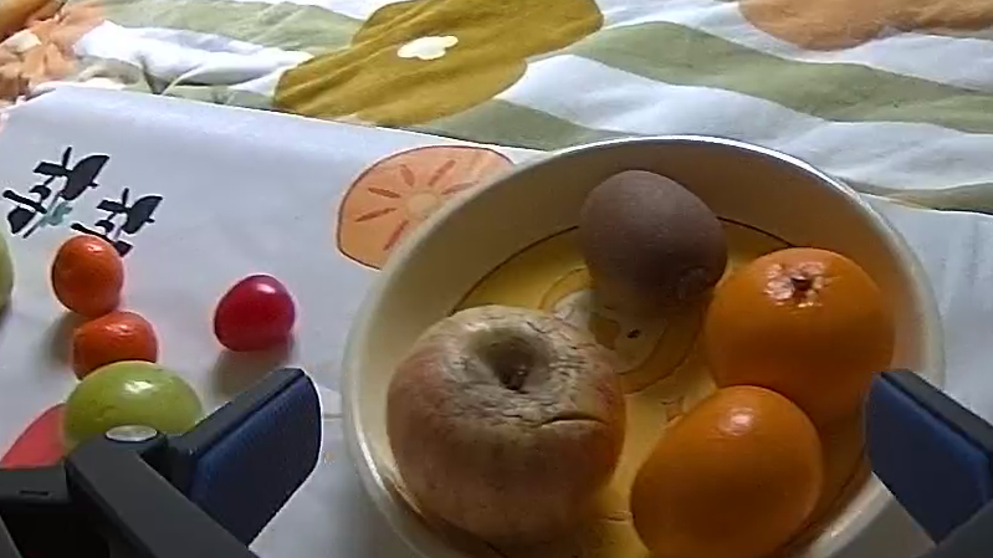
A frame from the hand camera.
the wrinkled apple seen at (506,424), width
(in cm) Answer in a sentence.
The wrinkled apple seen at (506,424) measures 6.9cm across.
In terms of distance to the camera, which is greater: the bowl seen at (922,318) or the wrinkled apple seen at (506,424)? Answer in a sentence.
Of the bowl seen at (922,318) and the wrinkled apple seen at (506,424), the one farther from the camera is the bowl.
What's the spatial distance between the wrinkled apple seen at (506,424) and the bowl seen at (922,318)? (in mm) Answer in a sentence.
The actual distance between the wrinkled apple seen at (506,424) and the bowl seen at (922,318) is close to 139mm.
